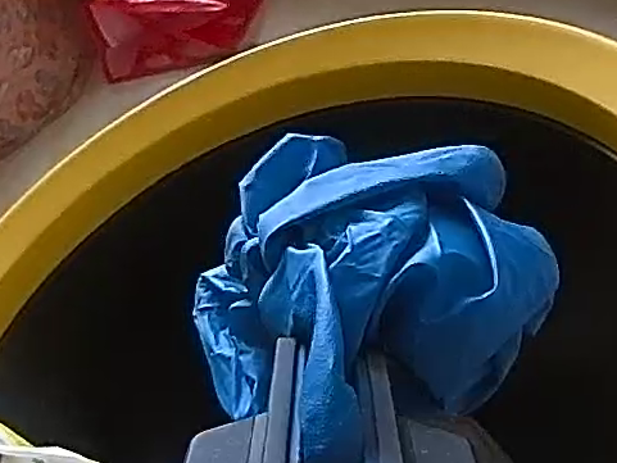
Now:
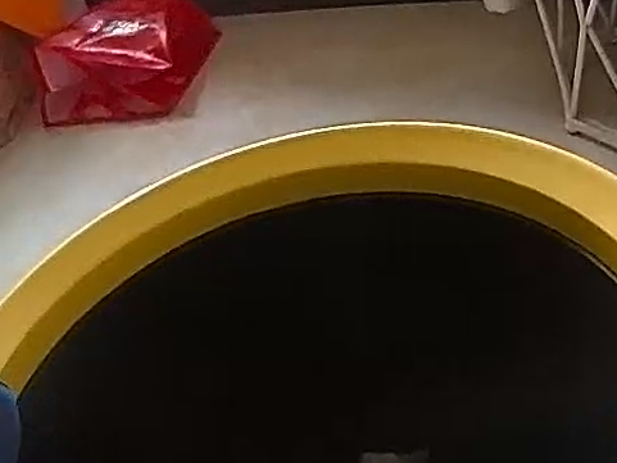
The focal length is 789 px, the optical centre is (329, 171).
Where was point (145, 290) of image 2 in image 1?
[118, 238]
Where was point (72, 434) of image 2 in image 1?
[49, 404]
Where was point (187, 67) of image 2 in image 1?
[245, 6]
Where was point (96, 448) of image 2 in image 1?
[81, 417]
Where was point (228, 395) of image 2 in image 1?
hidden
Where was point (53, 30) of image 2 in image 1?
out of view
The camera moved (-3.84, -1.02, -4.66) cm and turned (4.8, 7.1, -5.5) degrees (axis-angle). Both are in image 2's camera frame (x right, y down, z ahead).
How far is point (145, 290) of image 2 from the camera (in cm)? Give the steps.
Same point in image 1: (118, 238)
Lens distortion: small
Without the rotation = (118, 238) rotated by (-4.8, -7.1, 5.5) degrees = (-3, 283)
Disparity in x = -3 - 145 = -148 px
Pixels from centre = -3 - 329 = -332 px
Depth = (focal length · move right - pixels from centre · move ahead) / disparity = (789 · (-3.84) - (-332) · (-4.66)) / (-148) = (-3029.76 - 1547.12) / (-148) = -4576.88 / (-148) = 30.9 cm
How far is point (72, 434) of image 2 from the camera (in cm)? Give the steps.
Same point in image 1: (49, 404)
Lens distortion: too large to triangulate
Depth by eye ≈ 28.3 cm
